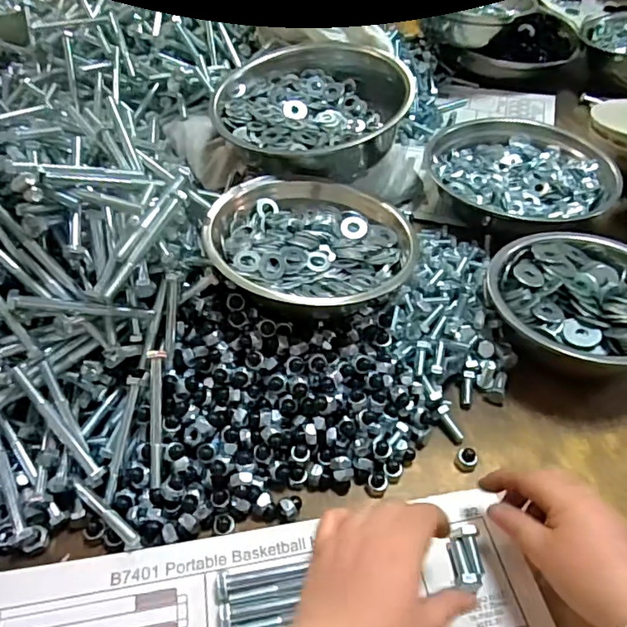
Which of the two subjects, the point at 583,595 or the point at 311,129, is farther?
the point at 311,129

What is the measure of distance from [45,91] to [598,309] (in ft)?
2.293

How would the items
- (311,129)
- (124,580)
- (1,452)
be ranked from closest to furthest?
(124,580) < (1,452) < (311,129)

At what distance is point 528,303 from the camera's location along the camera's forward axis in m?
0.482

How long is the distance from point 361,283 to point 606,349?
0.217 m

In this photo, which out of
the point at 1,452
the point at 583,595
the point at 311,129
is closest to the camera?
the point at 583,595

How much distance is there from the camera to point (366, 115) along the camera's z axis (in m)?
0.632

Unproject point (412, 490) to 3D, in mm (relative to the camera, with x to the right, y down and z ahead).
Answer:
(79, 141, 421)

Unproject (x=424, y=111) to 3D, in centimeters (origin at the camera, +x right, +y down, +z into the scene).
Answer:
(17.2, -31.3, 81.9)

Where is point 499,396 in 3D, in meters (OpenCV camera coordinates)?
(0.168, 0.075, 0.479)

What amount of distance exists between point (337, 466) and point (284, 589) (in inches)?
3.87

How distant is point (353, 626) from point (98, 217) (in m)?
0.342

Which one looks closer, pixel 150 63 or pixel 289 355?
pixel 289 355

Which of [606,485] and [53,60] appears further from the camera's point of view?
[53,60]

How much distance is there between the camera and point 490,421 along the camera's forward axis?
46.8 centimetres

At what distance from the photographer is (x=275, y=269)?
447 millimetres

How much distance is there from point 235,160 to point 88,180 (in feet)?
0.720

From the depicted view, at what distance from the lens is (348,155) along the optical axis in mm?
578

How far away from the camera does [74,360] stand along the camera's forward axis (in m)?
0.426

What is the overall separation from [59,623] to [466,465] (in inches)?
12.36

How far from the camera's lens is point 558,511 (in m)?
0.321

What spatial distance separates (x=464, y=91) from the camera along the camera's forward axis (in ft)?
2.965

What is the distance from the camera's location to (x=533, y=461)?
0.442m
